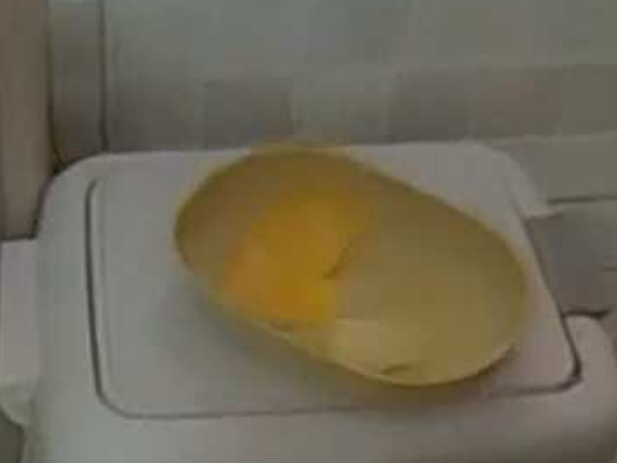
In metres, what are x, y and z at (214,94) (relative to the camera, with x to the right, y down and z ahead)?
(-0.077, -0.113, 1.126)

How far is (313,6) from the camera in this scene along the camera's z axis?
108.5cm

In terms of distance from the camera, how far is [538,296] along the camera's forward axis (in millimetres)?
607

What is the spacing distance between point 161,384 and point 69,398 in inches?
1.45

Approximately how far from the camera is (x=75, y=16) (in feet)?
3.412

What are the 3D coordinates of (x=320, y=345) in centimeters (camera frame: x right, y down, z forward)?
(0.5, 4.7, 58.4)

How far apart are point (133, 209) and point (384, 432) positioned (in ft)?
0.497

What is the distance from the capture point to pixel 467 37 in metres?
1.142

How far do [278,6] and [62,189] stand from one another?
46.9 centimetres

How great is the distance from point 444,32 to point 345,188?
53.8cm

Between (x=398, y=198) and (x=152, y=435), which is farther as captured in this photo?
(x=398, y=198)

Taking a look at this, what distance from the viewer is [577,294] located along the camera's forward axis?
3.795 feet

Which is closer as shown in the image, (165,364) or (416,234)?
(165,364)

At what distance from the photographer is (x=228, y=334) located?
22.68 inches

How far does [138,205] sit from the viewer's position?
0.626 m

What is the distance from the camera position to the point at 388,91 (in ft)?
3.826

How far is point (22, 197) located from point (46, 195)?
1.1cm

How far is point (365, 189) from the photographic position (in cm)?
62.5

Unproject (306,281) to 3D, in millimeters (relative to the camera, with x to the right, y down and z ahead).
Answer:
(-1, 21, 599)
